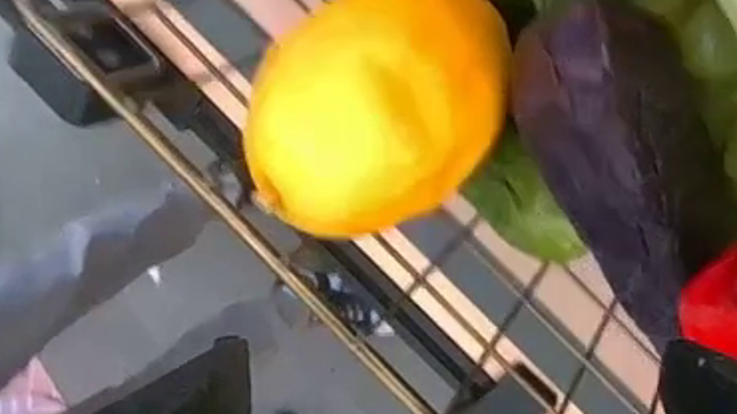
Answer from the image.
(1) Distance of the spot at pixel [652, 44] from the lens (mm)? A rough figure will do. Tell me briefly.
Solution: The camera is 142 millimeters from the spot at pixel [652, 44].
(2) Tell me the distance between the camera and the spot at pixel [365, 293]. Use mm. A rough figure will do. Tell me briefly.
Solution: That's 300 millimeters.
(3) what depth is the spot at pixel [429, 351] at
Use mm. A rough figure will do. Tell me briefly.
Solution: I'd say 299 millimeters.
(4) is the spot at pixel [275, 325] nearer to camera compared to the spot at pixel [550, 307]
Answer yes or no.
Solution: no
